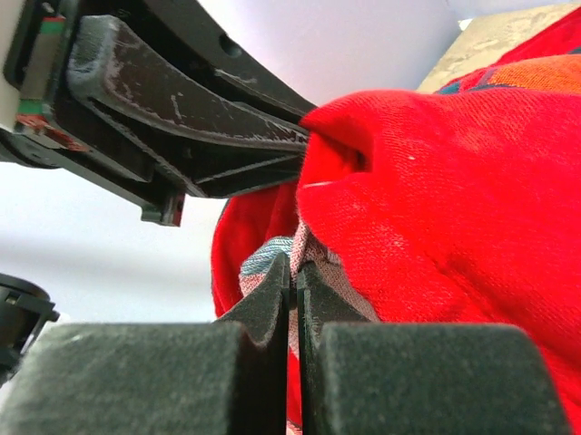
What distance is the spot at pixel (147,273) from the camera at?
It's about 67.8 cm away.
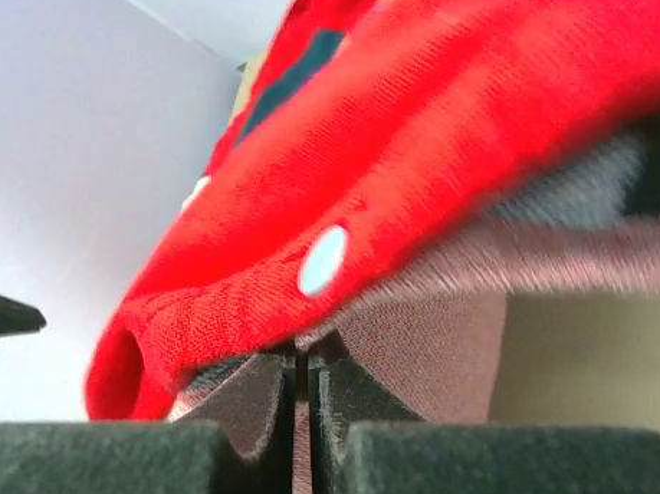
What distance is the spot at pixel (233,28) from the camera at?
It's about 79.2 cm away.
